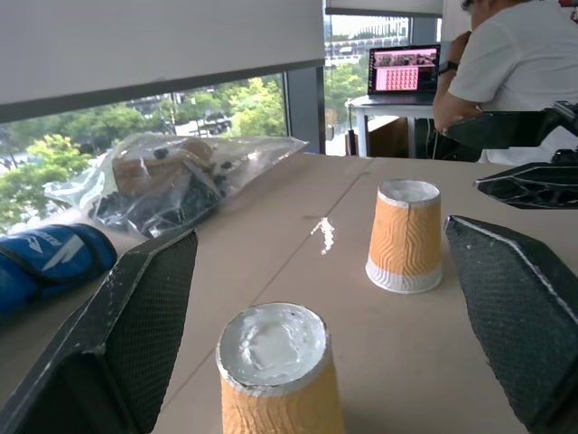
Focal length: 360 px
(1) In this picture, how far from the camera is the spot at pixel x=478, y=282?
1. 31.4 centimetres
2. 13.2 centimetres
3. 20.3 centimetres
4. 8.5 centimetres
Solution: 4.
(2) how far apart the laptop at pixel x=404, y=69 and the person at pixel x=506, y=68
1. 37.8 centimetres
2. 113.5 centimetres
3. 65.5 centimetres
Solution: 3.
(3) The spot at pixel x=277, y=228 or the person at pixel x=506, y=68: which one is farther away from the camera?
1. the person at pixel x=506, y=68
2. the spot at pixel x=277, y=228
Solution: 1.
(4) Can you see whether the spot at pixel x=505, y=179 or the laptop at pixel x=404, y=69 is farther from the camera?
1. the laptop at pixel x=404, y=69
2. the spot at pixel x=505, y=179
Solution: 1.
